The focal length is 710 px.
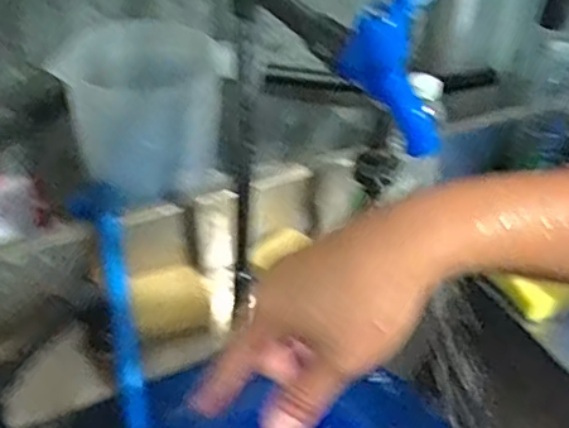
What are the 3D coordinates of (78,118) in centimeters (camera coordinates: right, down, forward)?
(-20.0, -9.4, 70.2)

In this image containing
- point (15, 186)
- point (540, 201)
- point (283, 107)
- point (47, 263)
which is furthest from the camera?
point (283, 107)

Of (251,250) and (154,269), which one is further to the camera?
(154,269)

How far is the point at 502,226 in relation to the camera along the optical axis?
0.310 m

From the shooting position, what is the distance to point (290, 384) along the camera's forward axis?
13.15 inches

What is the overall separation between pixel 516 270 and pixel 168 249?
0.550 m

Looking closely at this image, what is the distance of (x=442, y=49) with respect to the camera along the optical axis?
946mm

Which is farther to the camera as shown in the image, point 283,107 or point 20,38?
point 283,107

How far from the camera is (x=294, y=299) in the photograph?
1.064 ft

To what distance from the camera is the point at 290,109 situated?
0.916m

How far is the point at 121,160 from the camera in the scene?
28.40 inches

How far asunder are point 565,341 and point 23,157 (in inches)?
23.55

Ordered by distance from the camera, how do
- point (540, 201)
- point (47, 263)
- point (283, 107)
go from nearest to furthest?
point (540, 201) < point (47, 263) < point (283, 107)

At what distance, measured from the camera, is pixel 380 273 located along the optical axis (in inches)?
11.93

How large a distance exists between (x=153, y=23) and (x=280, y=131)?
0.806 ft

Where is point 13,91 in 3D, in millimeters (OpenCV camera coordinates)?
(-278, -125, 738)

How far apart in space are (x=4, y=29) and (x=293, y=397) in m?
0.536

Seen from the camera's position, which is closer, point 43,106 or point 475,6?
point 43,106

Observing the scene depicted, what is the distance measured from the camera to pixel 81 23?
732mm

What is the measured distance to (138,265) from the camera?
2.704ft

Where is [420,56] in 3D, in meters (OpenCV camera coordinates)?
(0.182, -0.210, 0.944)

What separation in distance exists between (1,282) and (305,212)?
330 millimetres

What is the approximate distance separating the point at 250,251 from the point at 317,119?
0.251 m
